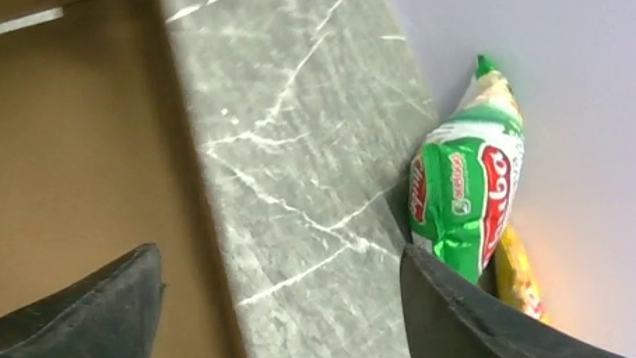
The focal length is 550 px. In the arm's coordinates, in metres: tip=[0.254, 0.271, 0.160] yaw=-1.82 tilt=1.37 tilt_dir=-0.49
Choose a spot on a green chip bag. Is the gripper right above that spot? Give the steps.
Green chip bag: at (466, 165)
Where the gripper would land: (194, 277)
Error right in the image ≈ 0.300 m
Error up in the image ≈ 0.154 m
Image right, in the arm's axes = (cos(yaw), sin(yaw)) = (cos(-1.82), sin(-1.82)) = (-0.247, -0.969)
Image up, in the arm's axes = (-sin(yaw), cos(yaw)) = (0.969, -0.247)
Move = error right · image right + error up · image up = 0.300 · (-0.247, -0.969) + 0.154 · (0.969, -0.247) = (0.075, -0.329) m
Goal = tip + move = (0.254, 0.271) + (0.075, -0.329) = (0.329, -0.058) m
Distance to move = √(0.075² + (-0.329)²) = 0.337 m
Lined up (within 0.02 m)? 0.337 ≥ 0.02, so no
